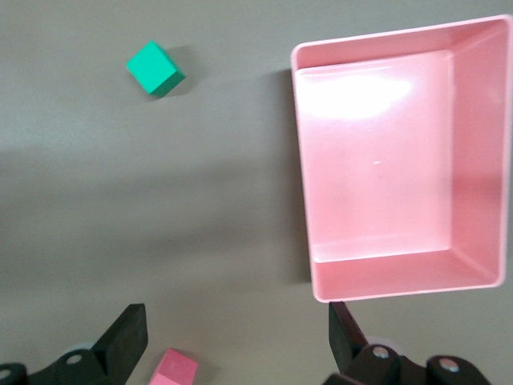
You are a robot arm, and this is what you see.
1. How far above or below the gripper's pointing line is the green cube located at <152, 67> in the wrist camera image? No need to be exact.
up: 19 centimeters
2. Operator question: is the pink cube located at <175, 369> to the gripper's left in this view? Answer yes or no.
yes
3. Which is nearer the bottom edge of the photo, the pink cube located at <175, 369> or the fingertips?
the pink cube located at <175, 369>
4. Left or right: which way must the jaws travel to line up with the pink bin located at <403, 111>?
right
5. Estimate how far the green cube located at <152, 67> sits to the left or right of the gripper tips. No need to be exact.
left: 12 centimeters
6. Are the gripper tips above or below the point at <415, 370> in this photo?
above
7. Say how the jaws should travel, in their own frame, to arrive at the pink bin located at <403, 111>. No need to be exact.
right: 22 centimeters, up: 14 centimeters, forward: 30 centimeters
